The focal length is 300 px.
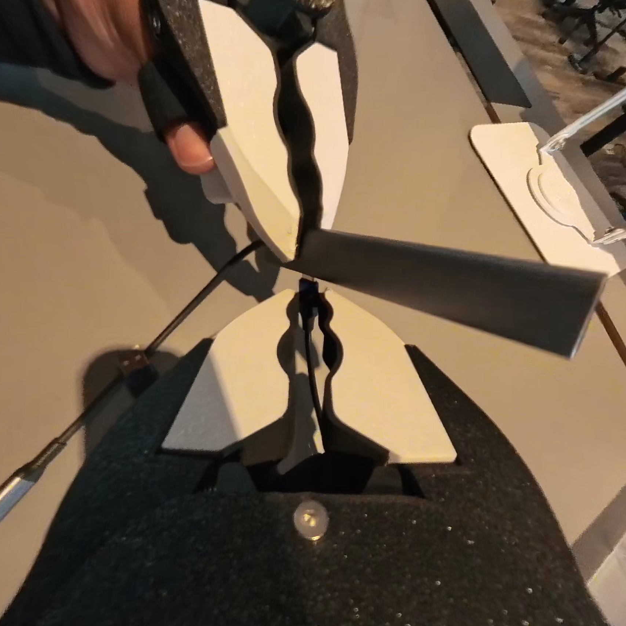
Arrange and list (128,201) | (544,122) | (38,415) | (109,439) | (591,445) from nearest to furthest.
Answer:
(109,439) → (38,415) → (128,201) → (591,445) → (544,122)

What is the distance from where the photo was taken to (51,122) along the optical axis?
0.618 feet

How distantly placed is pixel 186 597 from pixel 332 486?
0.496ft

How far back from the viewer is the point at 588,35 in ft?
10.855

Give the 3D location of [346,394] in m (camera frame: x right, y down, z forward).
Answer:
(0.009, 0.021, 0.078)

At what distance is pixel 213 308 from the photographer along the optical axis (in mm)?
186

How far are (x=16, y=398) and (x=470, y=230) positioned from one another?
358 mm

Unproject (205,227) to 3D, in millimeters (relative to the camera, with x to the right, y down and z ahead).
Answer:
(-74, -59, 202)

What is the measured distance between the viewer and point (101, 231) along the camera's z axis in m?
0.178

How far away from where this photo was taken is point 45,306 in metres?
0.156

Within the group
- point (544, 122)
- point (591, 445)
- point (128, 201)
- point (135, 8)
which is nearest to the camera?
point (135, 8)

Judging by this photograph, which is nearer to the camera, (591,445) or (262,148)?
(262,148)

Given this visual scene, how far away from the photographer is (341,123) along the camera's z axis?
0.455 feet

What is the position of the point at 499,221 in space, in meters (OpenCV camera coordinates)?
(0.198, -0.098, 0.318)

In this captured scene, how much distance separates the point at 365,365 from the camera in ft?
0.289

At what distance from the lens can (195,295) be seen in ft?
0.607

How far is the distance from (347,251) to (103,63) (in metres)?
0.149

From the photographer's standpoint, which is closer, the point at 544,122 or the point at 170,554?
the point at 170,554

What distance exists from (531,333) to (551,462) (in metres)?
0.236

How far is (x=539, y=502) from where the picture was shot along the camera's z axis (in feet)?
0.191

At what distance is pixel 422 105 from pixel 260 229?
331 millimetres

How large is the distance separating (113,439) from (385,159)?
12.09 inches
